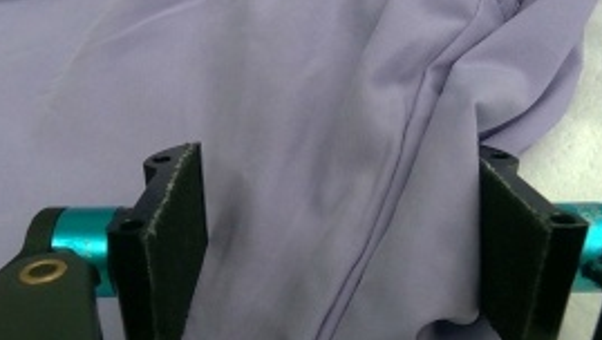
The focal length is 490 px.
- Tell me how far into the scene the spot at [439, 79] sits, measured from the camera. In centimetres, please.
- 10.2 cm
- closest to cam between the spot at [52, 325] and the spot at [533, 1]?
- the spot at [52, 325]
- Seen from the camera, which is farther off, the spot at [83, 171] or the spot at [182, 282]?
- the spot at [83, 171]
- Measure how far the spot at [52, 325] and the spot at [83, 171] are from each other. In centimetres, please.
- 6.7 cm
